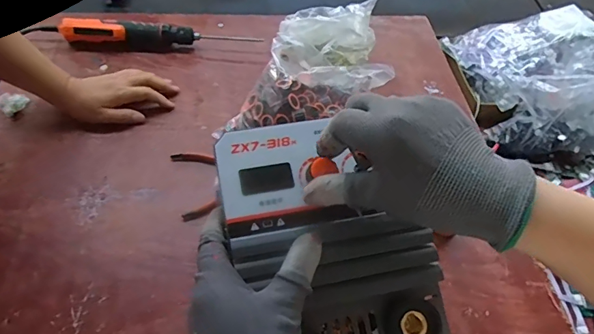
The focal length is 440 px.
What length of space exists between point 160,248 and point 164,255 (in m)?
0.011

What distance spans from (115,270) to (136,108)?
0.860 ft

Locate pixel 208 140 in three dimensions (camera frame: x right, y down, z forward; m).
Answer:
(-0.138, -0.041, 0.686)

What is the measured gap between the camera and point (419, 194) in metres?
0.264

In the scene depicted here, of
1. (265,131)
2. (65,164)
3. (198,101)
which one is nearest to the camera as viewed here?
(265,131)

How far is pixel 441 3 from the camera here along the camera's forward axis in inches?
40.75

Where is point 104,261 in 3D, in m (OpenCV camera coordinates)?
(-0.240, 0.118, 0.549)

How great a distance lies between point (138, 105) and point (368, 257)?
49.9cm

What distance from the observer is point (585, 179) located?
809mm

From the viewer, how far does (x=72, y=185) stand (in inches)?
24.09

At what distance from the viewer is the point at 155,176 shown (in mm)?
630

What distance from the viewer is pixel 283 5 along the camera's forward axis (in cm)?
100.8

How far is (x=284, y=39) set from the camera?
65.2 cm

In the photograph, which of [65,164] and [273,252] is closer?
[273,252]

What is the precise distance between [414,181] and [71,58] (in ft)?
2.398

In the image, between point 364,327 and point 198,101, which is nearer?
point 364,327

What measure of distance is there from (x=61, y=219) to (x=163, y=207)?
128 millimetres

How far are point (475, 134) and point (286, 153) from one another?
5.32 inches

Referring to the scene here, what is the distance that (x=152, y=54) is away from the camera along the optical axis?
0.789 metres

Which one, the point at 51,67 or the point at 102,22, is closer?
the point at 51,67

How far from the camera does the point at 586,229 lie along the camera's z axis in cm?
25.6

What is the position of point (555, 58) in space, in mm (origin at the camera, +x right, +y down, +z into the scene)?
(508, -213, 866)

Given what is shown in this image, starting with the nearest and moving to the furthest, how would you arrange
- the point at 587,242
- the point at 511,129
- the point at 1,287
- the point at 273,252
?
1. the point at 587,242
2. the point at 273,252
3. the point at 1,287
4. the point at 511,129
